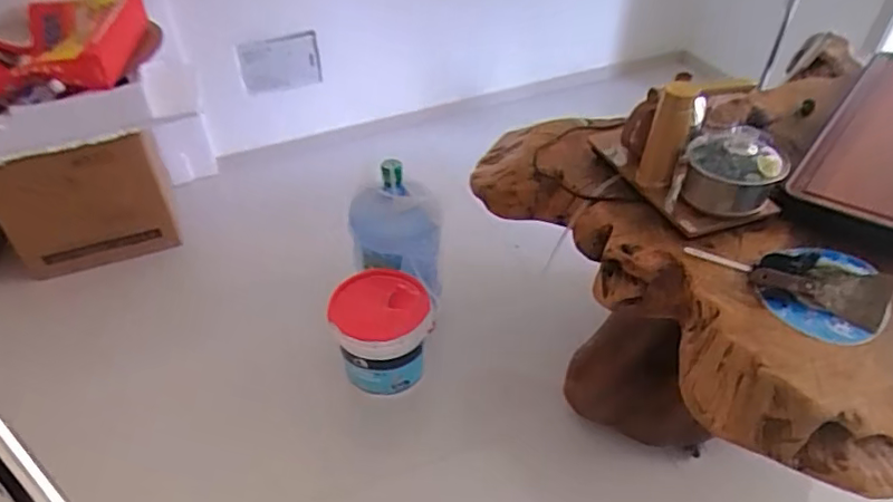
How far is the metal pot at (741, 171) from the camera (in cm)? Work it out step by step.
Endpoints: (685, 171), (789, 171)
Real size ≈ 19.7 cm
Size in pixels = 789 − 685 = 104 px
Focal length ≈ 620 px
Distance from the camera = focal length × real size ÷ size in pixels = 620 × 19.7 ÷ 104 = 117.4 cm
